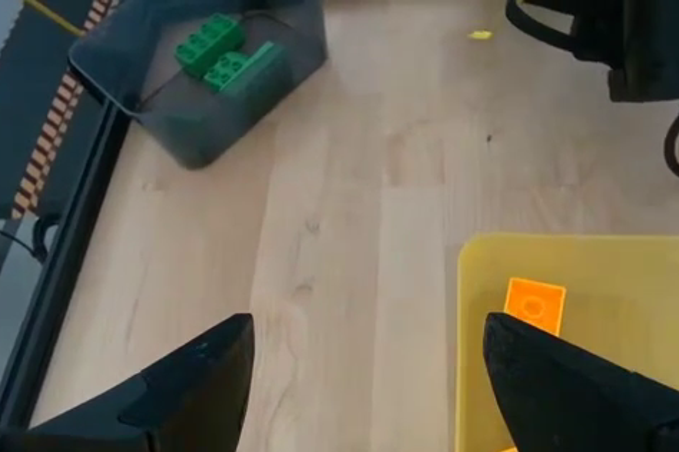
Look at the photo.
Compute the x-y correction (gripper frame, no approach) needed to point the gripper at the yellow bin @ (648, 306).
In the gripper's own frame, pointing the fingers straight at the yellow bin @ (648, 306) calls for a shift of 18.0 centimetres right and 6.2 centimetres down.
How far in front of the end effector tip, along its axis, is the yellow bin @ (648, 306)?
Approx. 15.1 centimetres.
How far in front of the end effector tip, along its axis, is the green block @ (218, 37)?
Approx. 37.6 centimetres.
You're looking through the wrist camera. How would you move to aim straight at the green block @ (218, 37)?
Needs 11.1 centimetres left and 10.5 centimetres up to point at the green block @ (218, 37).
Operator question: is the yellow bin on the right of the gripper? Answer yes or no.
Yes
